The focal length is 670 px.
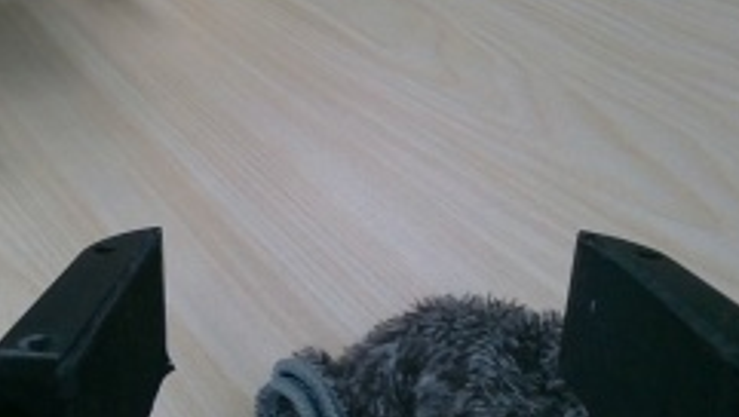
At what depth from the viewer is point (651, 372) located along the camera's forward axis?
0.08 metres

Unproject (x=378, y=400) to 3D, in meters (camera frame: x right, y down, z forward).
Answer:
(0.002, 0.040, 0.139)

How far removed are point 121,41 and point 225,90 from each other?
5.8cm

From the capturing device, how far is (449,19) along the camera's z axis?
0.872 ft

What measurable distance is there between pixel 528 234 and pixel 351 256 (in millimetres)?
51

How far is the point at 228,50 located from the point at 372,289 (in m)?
0.12

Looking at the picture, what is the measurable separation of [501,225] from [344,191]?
4.7 centimetres

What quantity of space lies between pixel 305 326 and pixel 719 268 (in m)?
0.11

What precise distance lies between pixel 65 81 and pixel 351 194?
0.407 ft

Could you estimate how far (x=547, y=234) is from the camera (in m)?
0.20

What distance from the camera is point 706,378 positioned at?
75 mm

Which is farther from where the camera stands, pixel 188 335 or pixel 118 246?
pixel 188 335

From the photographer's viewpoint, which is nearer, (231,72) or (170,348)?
(170,348)

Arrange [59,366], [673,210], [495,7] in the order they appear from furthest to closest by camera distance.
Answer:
[495,7] > [673,210] > [59,366]

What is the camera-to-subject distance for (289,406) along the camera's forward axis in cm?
14.5

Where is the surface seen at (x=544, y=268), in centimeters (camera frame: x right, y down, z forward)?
(4.7, 1.6, 18.7)

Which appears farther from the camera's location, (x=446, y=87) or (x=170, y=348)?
(x=446, y=87)

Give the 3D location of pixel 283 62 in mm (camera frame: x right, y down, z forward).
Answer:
(-33, -54, 249)

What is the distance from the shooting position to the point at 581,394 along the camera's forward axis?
100 millimetres

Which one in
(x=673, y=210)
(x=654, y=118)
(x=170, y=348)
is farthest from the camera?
(x=654, y=118)

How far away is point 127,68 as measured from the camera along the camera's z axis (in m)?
0.25

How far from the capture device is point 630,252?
0.09 m

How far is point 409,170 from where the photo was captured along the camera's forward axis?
21.2cm
